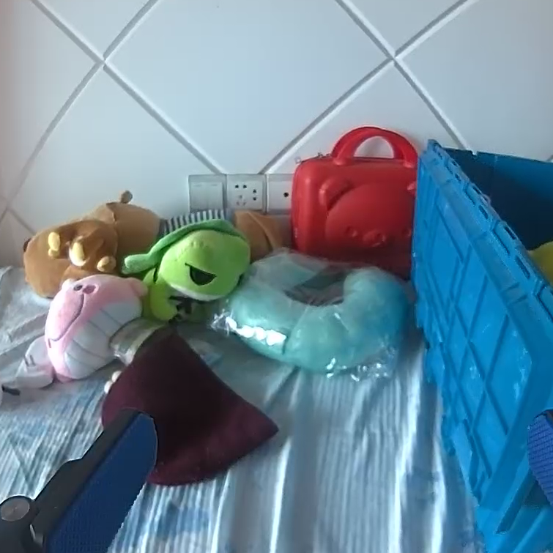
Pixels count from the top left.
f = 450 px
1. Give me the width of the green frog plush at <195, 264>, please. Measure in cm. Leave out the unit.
11.5
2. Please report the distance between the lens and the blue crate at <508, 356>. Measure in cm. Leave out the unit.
29.6
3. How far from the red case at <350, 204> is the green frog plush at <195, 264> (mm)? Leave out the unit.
315
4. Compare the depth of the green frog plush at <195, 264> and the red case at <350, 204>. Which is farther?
red case
